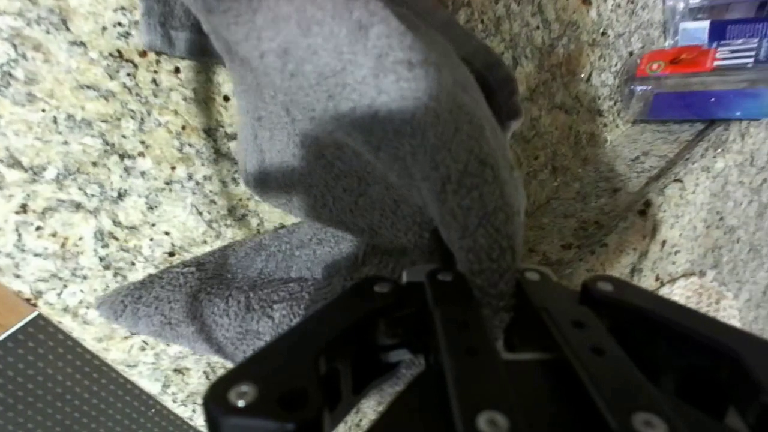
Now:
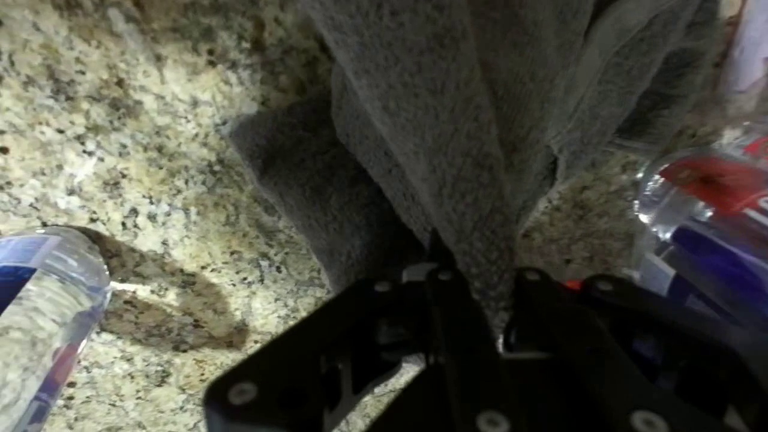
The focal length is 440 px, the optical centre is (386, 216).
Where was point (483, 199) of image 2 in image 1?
moved
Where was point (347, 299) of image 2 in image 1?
on the gripper
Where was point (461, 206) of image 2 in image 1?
moved
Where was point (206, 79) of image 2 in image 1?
out of view
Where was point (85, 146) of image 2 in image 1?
out of view
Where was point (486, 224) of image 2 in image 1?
moved
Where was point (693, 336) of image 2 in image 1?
on the gripper
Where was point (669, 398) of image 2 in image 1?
on the gripper
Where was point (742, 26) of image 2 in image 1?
out of view
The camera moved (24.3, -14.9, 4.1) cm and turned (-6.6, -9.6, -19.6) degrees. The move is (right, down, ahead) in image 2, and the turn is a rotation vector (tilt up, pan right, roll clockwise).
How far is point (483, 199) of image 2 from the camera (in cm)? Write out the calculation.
Same point in image 1: it moved, so can't triangulate
Depth ≈ 13.3 cm
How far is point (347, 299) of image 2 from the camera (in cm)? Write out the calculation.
Same point in image 1: it moves with the camera, so can't triangulate
Depth ≈ 11.6 cm
